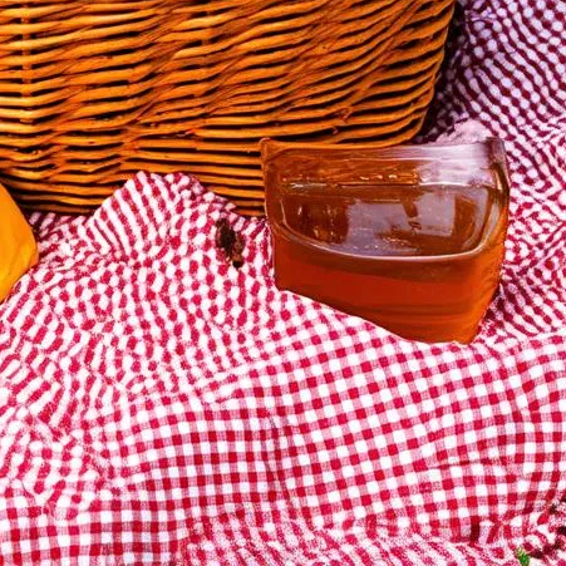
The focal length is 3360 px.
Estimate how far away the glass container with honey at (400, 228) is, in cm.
165.6
